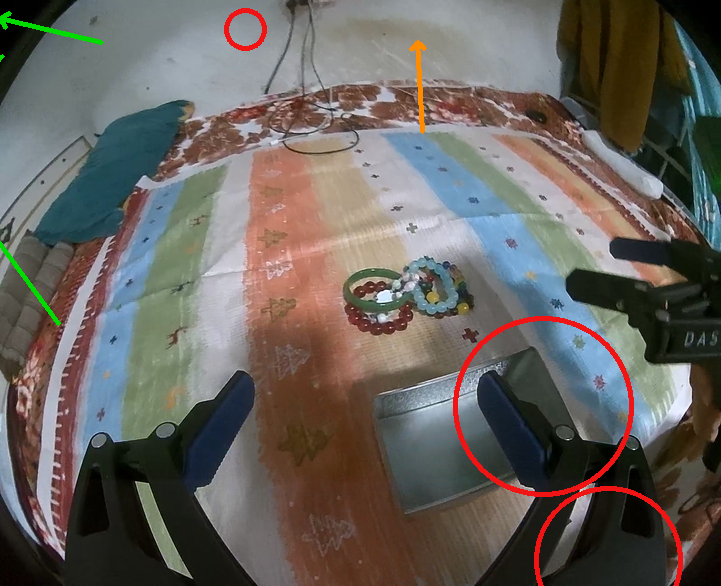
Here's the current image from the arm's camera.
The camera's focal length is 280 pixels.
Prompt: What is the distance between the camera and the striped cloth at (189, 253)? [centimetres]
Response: It's about 37 centimetres away.

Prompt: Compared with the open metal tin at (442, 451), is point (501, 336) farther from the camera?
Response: Yep.

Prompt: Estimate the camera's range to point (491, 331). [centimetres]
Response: Point (491, 331) sits about 28 centimetres away.

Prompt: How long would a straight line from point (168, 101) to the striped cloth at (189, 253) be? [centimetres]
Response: Just about 81 centimetres.

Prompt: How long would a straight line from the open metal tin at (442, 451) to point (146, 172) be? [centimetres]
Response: ~88 centimetres

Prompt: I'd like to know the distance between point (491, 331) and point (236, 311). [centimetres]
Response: Somewhere around 29 centimetres.

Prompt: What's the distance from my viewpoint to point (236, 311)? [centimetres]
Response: It's roughly 30 centimetres from the lens.

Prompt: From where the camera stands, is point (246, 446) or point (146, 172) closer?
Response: Going with point (246, 446).

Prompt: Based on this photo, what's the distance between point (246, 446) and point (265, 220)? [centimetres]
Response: It comes to 33 centimetres.

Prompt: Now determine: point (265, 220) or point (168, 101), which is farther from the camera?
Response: Point (168, 101), it's more distant.

